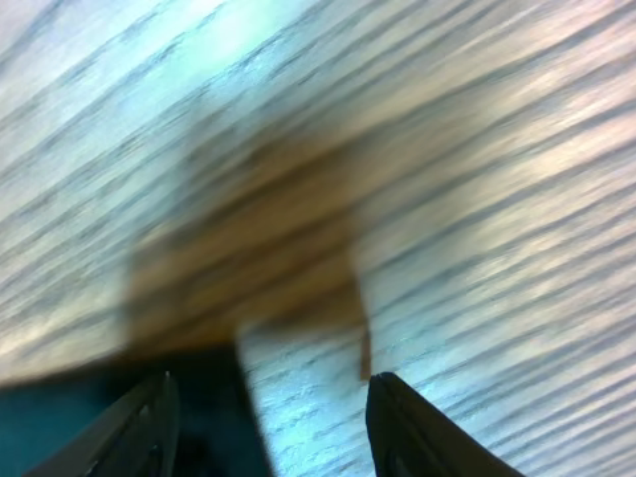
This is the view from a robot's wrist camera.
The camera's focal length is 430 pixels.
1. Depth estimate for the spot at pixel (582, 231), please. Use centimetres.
10.2 centimetres
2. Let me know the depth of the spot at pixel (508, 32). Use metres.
0.090 metres
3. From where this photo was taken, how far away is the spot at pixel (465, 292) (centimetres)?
10.3 centimetres
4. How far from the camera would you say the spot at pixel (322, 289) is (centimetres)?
10.0 centimetres
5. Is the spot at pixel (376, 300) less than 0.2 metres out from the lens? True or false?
true
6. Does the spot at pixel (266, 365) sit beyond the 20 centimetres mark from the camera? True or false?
false
